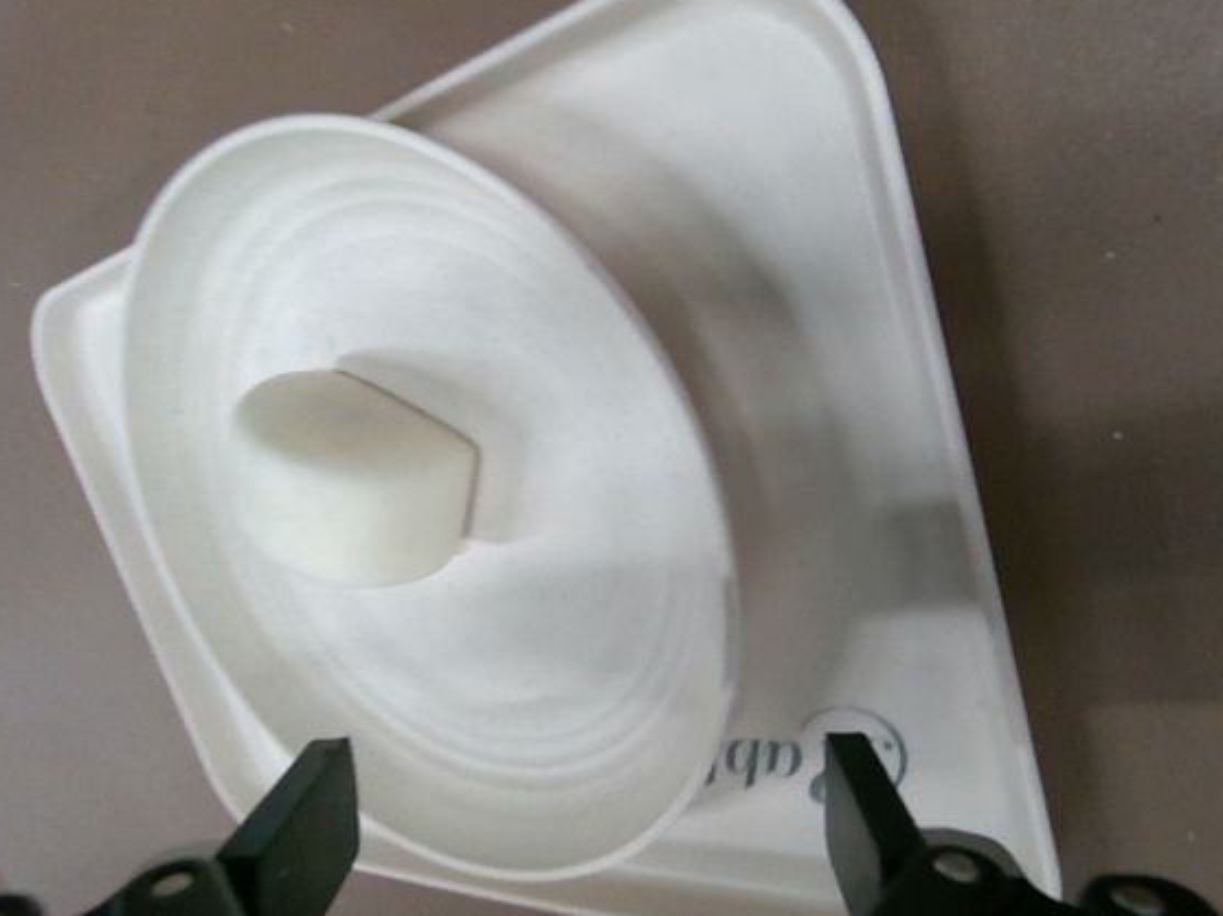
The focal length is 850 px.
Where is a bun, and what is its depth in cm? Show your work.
Pixel: (354, 475)
Edges: (244, 478), (475, 478)
Apparent span = 475 - 244 = 231 px
Real span ≈ 5.6 cm
Depth = focal length * real span / apparent span = 850 * 5.6 / 231 = 20.6 cm
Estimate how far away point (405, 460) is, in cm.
20.8
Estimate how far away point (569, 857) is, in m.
0.241
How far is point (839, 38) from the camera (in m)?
0.149
